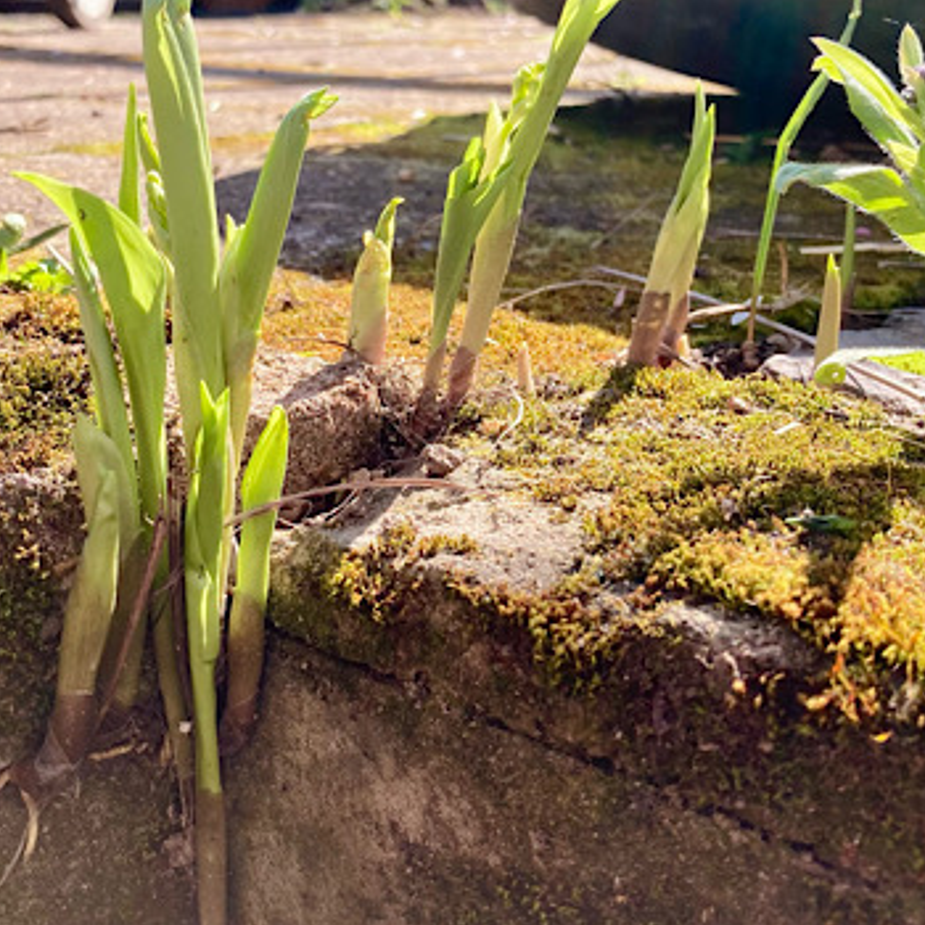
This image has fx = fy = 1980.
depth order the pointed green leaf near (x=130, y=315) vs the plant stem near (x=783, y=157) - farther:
plant stem
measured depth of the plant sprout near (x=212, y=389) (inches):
16.9
